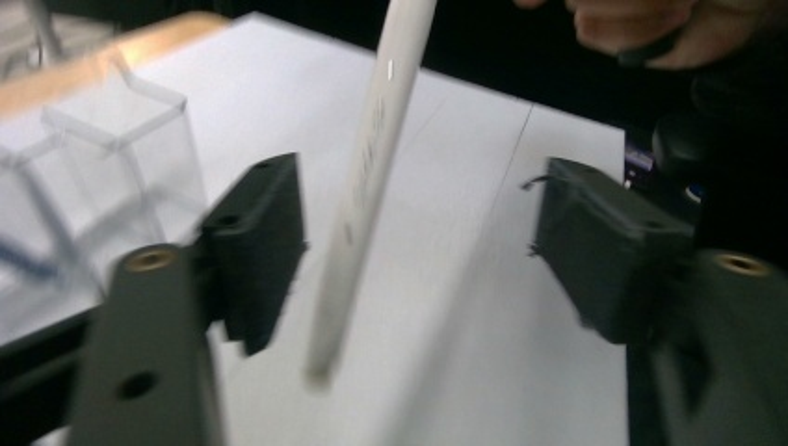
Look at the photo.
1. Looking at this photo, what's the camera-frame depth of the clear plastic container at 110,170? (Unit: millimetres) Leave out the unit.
192
